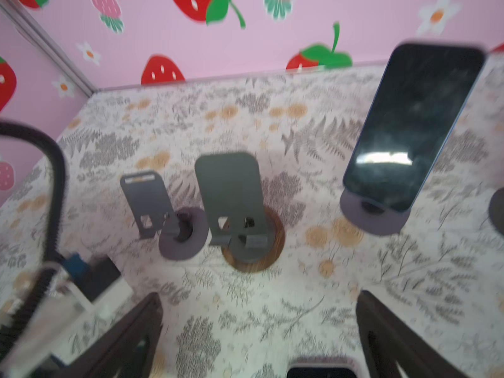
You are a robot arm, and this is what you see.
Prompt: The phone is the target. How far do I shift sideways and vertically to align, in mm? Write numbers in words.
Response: right one hundred fifty-one millimetres, up forty-four millimetres

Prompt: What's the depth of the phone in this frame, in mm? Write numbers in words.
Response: two hundred one millimetres

